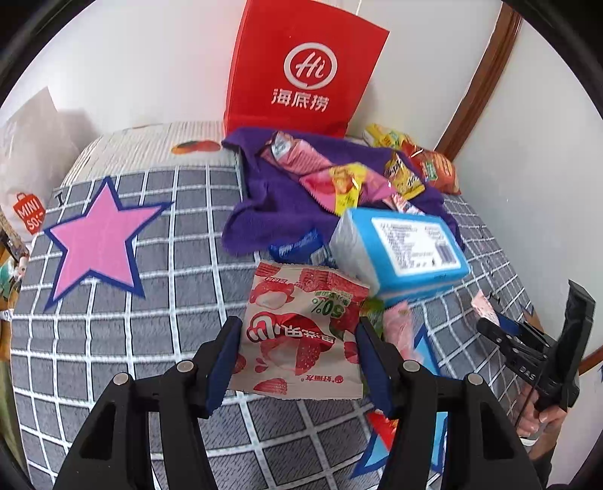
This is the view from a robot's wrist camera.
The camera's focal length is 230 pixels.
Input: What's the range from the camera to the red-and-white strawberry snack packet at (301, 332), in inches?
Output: approx. 4.1 in
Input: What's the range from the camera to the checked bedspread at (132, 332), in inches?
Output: approx. 5.8 in
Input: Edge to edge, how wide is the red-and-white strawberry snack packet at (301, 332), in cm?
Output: approx. 5.5 cm
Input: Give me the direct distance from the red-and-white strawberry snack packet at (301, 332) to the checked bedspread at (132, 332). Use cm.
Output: approx. 14.5 cm
